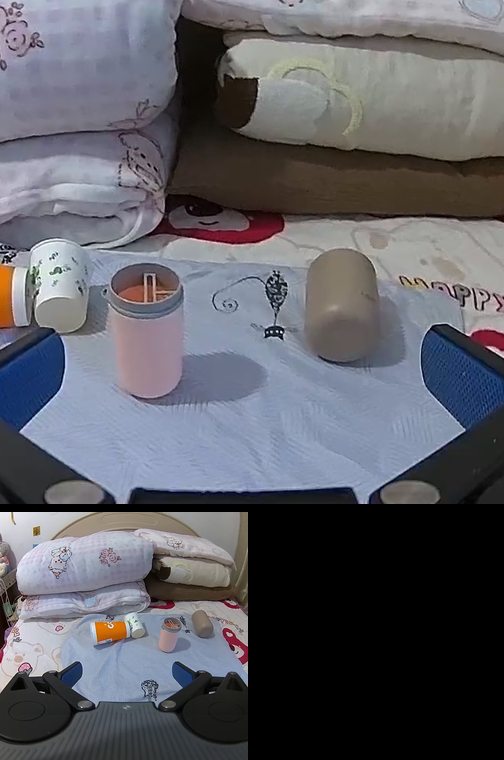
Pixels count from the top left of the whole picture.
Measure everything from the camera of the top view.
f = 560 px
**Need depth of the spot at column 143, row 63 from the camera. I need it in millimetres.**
approx. 613mm

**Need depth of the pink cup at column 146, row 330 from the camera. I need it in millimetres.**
approx. 441mm

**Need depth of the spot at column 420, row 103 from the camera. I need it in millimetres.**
approx. 739mm

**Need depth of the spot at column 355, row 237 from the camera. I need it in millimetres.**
approx. 791mm

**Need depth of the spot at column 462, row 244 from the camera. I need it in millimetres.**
approx. 784mm

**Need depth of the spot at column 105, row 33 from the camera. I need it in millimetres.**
approx. 581mm

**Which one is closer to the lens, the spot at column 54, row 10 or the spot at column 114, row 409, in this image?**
the spot at column 114, row 409

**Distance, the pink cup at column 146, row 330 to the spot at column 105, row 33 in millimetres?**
approx. 342mm

